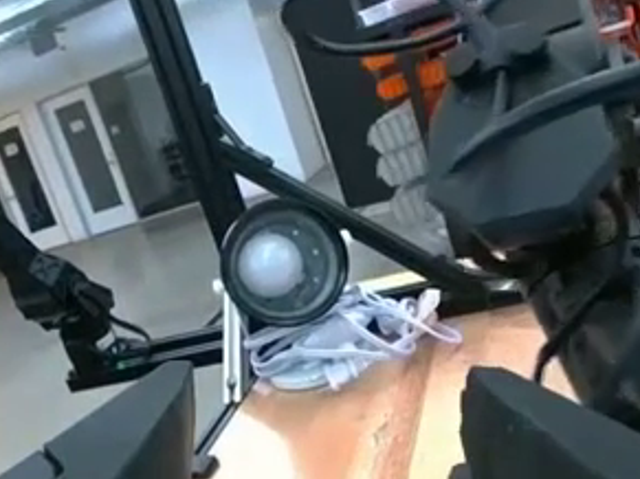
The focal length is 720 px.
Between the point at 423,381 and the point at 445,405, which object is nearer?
the point at 445,405

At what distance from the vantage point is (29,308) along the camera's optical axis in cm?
81.4

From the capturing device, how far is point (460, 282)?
70.7 cm

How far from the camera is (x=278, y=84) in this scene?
5.37m

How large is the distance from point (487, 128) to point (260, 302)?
0.39m

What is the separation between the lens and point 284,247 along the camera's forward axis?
627mm

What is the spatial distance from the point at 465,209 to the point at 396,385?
37.8cm

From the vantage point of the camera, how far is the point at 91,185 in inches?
215.95

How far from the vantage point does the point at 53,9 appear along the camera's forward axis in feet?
17.28

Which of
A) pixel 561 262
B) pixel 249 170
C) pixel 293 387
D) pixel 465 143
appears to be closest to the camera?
pixel 465 143

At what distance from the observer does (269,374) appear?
0.68m

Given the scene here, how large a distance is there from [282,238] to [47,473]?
0.56 metres

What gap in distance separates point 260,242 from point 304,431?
6.56 inches

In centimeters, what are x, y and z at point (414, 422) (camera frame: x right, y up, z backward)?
(7.0, -14.0, -54.1)

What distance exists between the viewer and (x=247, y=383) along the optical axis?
69.9 centimetres

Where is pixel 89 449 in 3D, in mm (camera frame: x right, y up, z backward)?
(-24, -22, -72)

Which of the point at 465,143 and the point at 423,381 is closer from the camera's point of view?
the point at 465,143

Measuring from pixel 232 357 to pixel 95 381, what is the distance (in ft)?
0.84

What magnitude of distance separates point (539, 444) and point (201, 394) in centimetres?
68.6

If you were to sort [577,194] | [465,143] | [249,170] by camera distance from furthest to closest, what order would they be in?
[249,170], [465,143], [577,194]

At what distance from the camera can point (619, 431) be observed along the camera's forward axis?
81 mm

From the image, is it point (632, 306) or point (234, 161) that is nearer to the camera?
point (632, 306)

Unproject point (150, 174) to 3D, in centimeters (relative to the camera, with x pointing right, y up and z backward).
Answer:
(-132.1, 49.9, -542.6)
